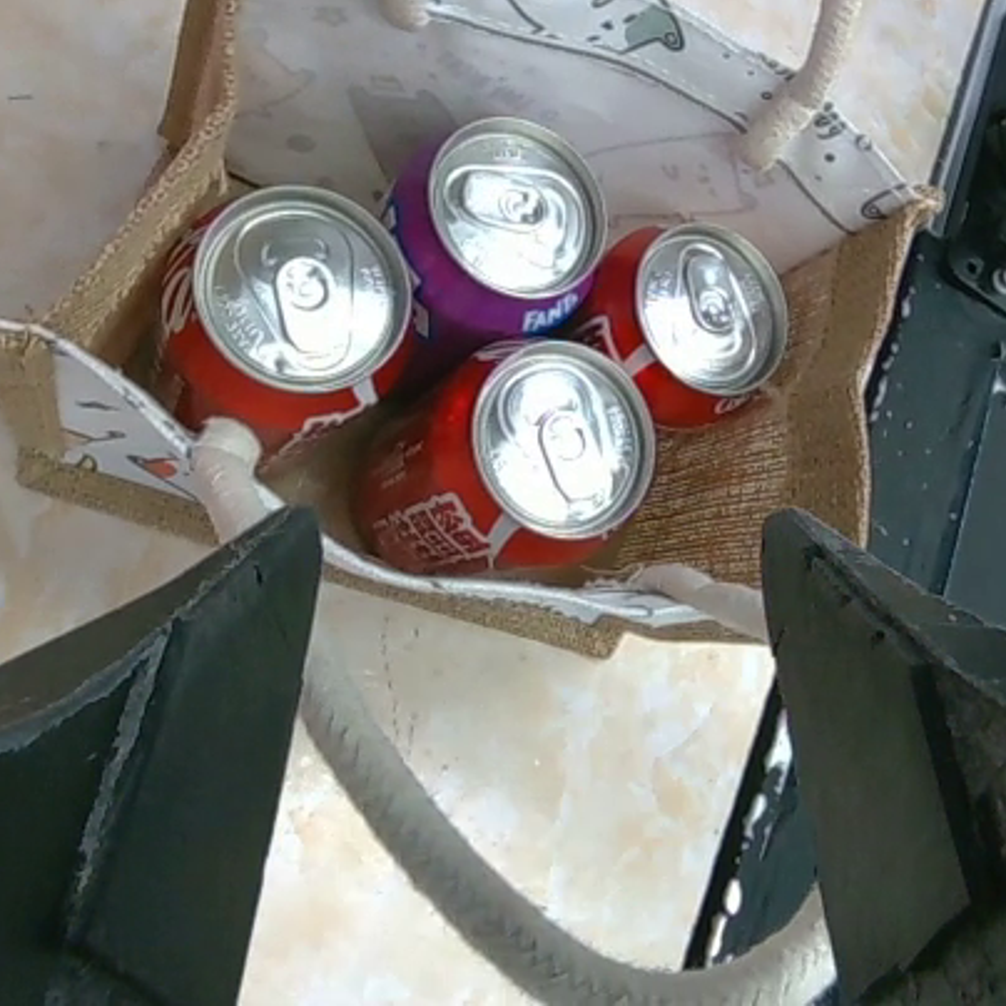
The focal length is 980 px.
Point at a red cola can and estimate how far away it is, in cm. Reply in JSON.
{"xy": [519, 464], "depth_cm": 25.3}
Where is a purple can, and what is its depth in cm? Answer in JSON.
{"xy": [491, 210], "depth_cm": 26.6}
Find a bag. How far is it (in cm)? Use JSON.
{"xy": [292, 90], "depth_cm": 29.7}
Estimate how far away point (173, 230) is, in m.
0.222
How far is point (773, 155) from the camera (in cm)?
28.1
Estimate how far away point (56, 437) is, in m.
0.259
